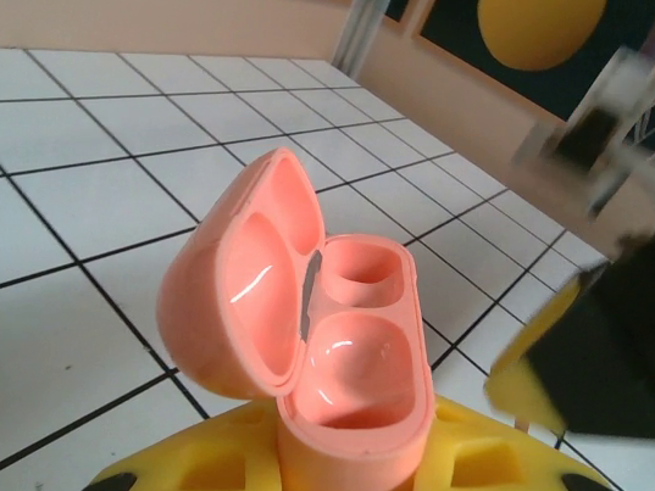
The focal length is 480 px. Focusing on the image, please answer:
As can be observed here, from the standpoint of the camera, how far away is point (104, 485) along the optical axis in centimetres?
6.0

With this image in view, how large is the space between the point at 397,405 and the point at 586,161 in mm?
153

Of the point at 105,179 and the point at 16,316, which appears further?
the point at 105,179

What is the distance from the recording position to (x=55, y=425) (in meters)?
0.230

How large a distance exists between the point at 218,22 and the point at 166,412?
554 mm

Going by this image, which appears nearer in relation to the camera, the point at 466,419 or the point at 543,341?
the point at 466,419

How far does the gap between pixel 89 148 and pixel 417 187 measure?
0.365 m

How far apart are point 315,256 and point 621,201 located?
2.407 ft

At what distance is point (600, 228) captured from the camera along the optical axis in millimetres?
710

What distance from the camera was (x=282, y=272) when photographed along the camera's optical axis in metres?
0.075

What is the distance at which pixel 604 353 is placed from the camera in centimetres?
17.4

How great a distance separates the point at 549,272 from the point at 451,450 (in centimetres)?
54.6

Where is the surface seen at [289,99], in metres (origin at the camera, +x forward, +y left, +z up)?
(0.660, 0.052, 0.200)

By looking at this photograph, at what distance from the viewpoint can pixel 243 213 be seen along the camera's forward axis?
0.067 m

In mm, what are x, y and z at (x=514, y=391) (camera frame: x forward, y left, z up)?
(199, -78, -61)

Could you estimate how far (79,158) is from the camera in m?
0.391

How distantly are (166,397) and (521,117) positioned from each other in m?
0.679

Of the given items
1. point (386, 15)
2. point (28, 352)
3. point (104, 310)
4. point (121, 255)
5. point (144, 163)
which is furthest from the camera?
point (386, 15)

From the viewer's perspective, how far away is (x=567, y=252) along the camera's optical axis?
62.0cm

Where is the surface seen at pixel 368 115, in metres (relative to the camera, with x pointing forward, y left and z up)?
(0.729, -0.063, 0.197)

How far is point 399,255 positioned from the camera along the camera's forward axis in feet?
0.318

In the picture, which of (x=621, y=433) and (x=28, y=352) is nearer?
(x=621, y=433)

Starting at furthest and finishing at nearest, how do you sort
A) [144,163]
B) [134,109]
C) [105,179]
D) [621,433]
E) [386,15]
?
1. [386,15]
2. [134,109]
3. [144,163]
4. [105,179]
5. [621,433]
